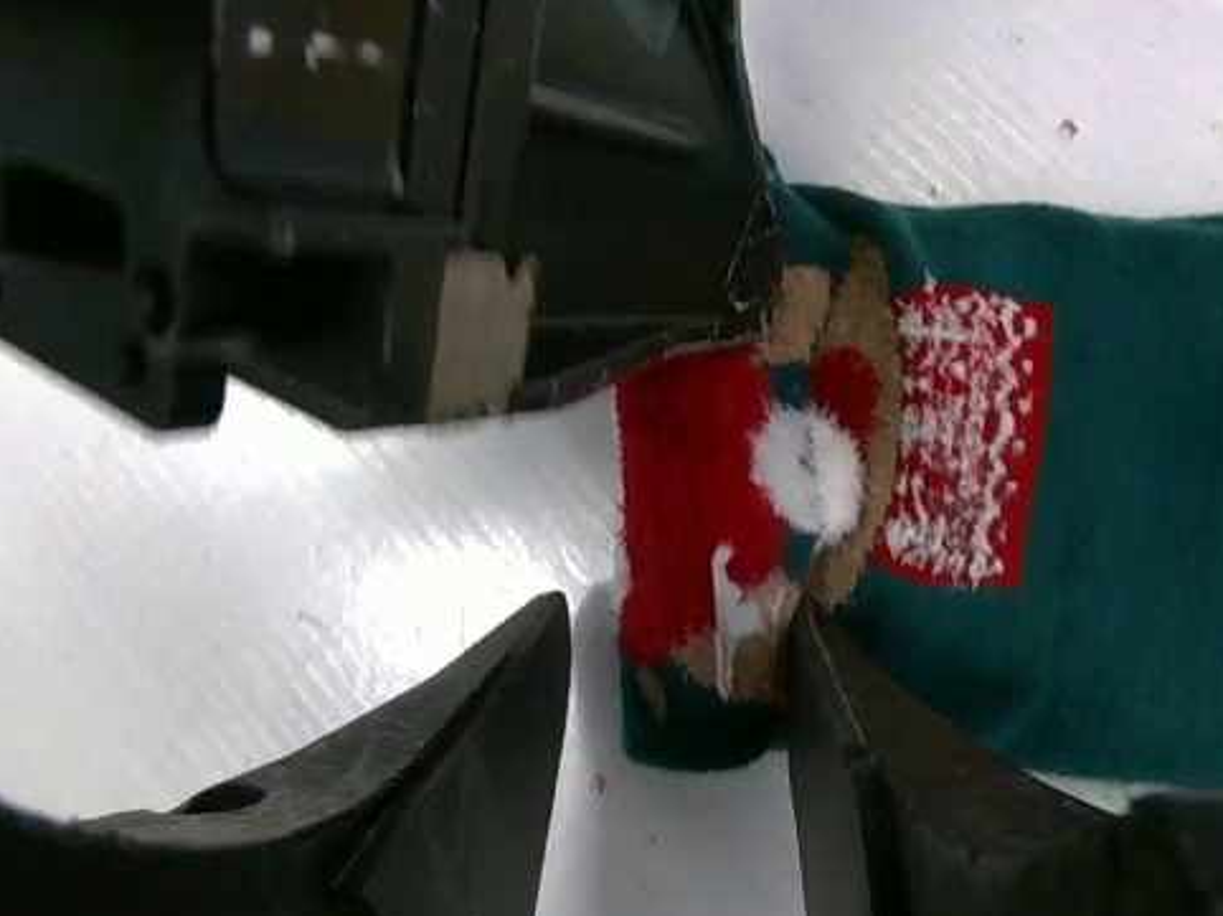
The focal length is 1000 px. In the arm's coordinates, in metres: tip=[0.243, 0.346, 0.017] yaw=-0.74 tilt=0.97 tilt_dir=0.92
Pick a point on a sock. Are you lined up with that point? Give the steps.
Sock: pixel (1140, 490)
Spot straight below the gripper: (672, 623)
Gap right in the image ≈ 0.067 m
Gap up in the image ≈ 0.019 m
Image right, in the arm's axes = (cos(yaw), sin(yaw)) = (cos(-0.74), sin(-0.74)) = (0.738, -0.674)
Image up, in the arm's axes = (-sin(yaw), cos(yaw)) = (0.674, 0.738)
Move = gap right × image right + gap up × image up = 0.067 × (0.738, -0.674) + 0.019 × (0.674, 0.738) = (0.062, -0.031) m
Goal = tip + move = (0.243, 0.346) + (0.062, -0.031) = (0.305, 0.315) m
Distance to move = √(0.062² + (-0.031)²) = 0.069 m
Lined up (within 0.02 m)? 0.069 ≥ 0.02, so no
